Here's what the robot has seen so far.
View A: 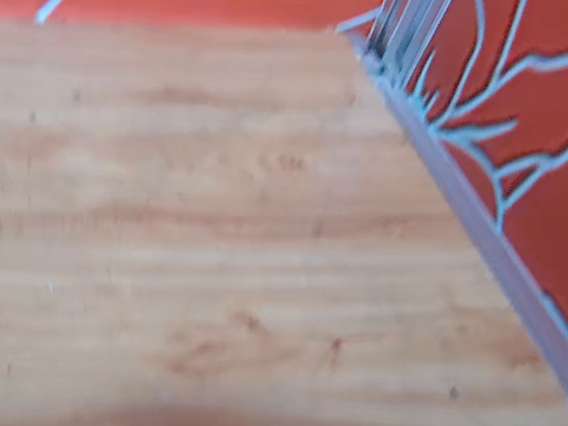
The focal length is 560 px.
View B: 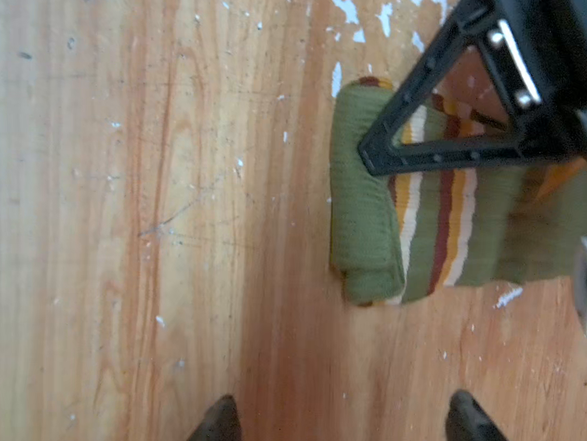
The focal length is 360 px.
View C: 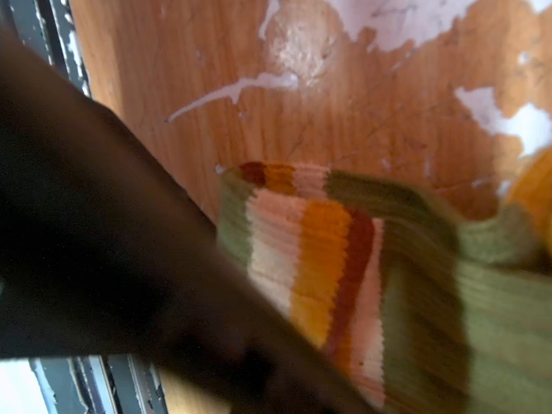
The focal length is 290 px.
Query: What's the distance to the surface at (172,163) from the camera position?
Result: around 4.2 inches
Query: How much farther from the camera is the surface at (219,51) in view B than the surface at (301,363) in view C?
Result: 2.7 inches
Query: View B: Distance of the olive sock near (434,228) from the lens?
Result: around 7.4 inches
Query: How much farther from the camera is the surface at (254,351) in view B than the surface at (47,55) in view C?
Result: 1.6 inches
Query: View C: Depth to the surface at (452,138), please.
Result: around 2.6 inches
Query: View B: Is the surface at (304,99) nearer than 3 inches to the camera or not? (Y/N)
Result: N
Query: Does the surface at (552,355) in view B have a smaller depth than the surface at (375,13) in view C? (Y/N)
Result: N
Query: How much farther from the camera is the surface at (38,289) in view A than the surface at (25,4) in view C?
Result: 4.7 inches
